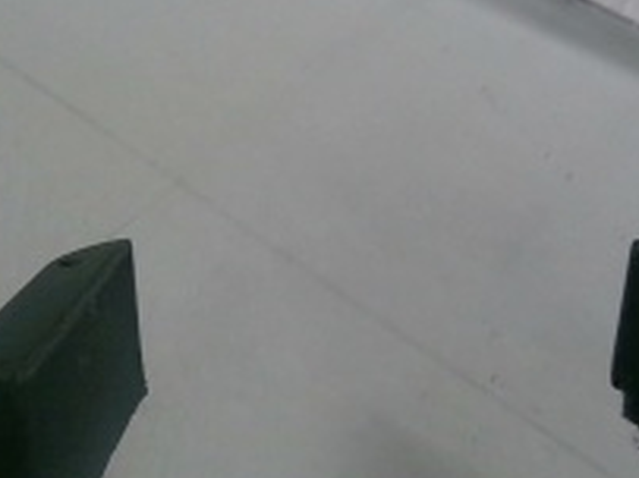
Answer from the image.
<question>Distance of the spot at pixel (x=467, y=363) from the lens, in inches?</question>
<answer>6.3 in</answer>
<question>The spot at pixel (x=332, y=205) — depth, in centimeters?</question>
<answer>19.0 cm</answer>
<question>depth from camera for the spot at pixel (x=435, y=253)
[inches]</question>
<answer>7.1 in</answer>
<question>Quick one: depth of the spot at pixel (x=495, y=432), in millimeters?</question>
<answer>151 mm</answer>
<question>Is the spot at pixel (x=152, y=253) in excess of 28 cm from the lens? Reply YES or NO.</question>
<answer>NO</answer>
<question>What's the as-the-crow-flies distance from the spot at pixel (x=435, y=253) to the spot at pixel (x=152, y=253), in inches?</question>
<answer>2.9 in</answer>
